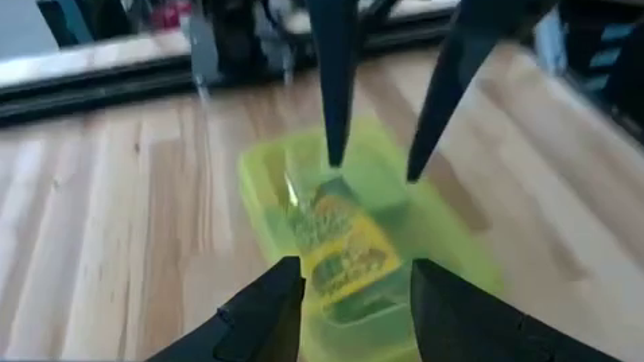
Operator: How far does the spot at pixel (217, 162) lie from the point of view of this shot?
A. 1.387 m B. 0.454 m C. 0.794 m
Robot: B
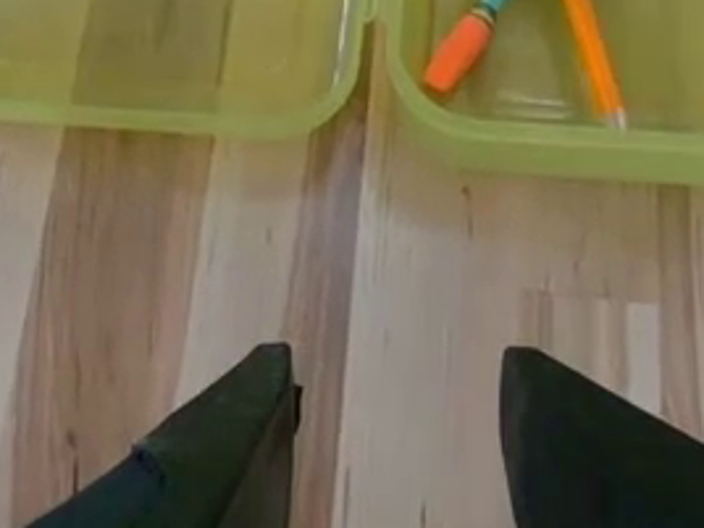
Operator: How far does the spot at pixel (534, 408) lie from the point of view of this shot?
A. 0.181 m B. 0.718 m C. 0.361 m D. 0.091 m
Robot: D
